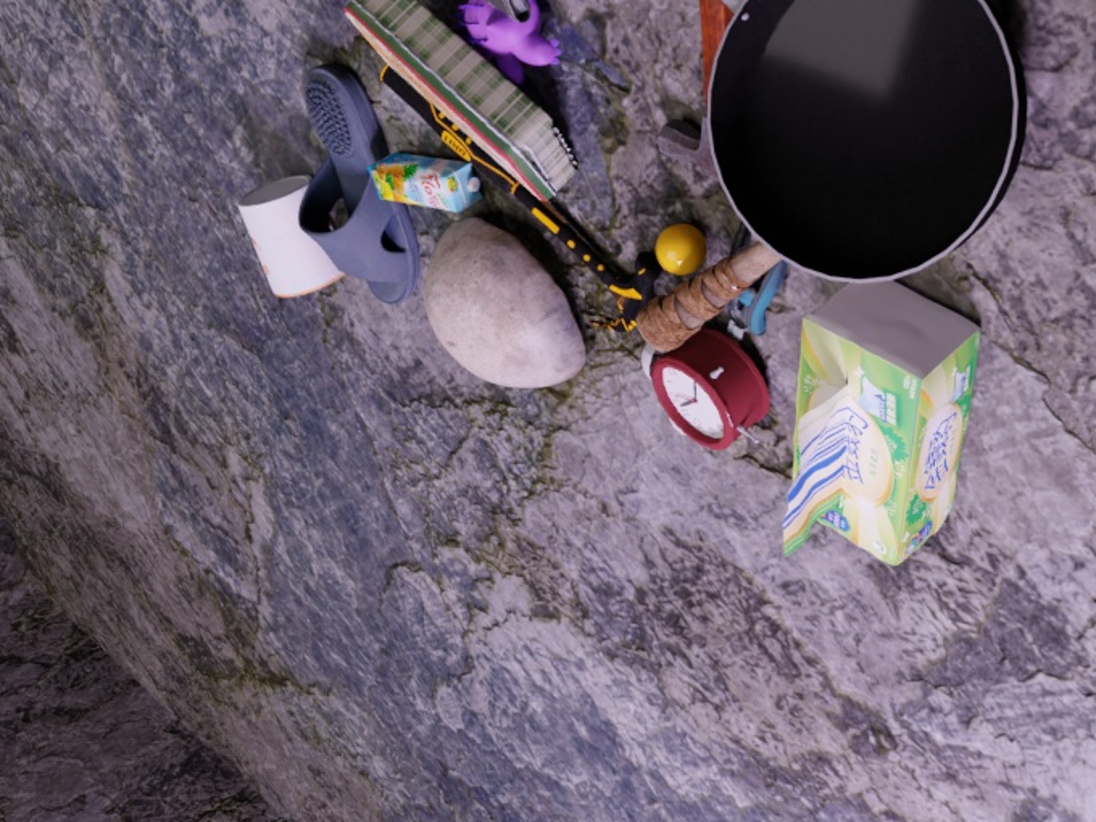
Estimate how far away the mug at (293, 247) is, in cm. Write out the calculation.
Edge pixels: (270, 182), (309, 294)
Real size across the line of sight ≈ 12.4 cm
Size in pixels = √((309 − 270)² + (294 − 182)²) = 119 px
Focal length ≈ 1480 px
Distance from the camera = focal length × real size / size in pixels = 1480 × 12.4 / 119 = 154.2 cm
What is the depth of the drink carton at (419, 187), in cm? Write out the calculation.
Edge pixels: (370, 171), (481, 191)
Real size across the line of sight ≈ 10.3 cm
Size in pixels = √((481 − 370)² + (191 − 171)²) = 113 px
Distance from the camera = focal length × real size / size in pixels = 1480 × 10.3 / 113 = 134.9 cm
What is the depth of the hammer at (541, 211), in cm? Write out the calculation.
Edge pixels: (380, 77), (660, 275)
Real size across the line of sight ≈ 29.5 cm
Size in pixels = √((660 − 380)² + (275 − 77)²) = 343 px
Distance from the camera = focal length × real size / size in pixels = 1480 × 29.5 / 343 = 127.3 cm
